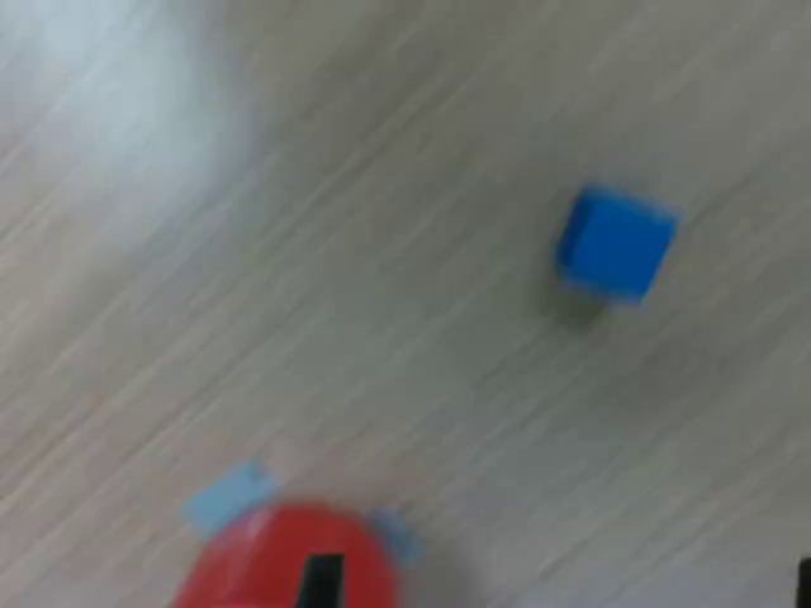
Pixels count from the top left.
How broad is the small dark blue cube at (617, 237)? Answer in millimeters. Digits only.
31
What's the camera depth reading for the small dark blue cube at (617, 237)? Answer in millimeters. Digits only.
233
